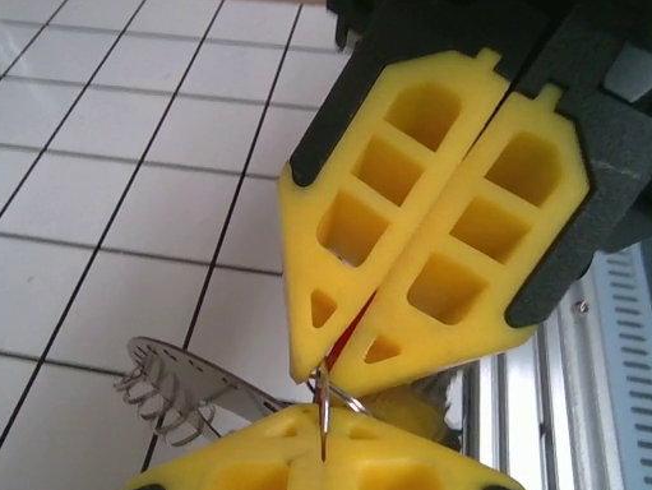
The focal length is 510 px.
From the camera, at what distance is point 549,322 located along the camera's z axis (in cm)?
37.7

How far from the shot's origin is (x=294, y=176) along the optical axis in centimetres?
9.2

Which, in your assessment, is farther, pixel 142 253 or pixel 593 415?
pixel 142 253

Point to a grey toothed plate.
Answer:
(186, 383)

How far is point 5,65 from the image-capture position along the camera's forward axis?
0.553 metres

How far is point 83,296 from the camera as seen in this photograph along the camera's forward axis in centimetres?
38.6

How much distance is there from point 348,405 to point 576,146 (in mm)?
59

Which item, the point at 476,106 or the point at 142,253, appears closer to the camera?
the point at 476,106

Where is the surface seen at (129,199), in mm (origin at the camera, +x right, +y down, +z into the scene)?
(-174, -40, 442)

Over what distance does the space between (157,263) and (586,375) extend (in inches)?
13.00

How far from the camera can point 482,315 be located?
8.8cm

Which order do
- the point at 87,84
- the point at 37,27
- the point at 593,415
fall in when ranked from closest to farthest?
the point at 593,415
the point at 87,84
the point at 37,27

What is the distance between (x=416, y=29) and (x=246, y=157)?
15.56 inches

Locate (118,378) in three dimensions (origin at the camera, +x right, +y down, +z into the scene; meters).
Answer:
(-0.146, 0.094, 0.349)

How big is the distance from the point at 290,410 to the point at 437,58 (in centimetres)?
6.7

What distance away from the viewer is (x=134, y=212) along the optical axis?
17.10 inches

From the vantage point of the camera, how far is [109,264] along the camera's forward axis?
403 mm

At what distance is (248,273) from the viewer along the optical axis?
399 millimetres
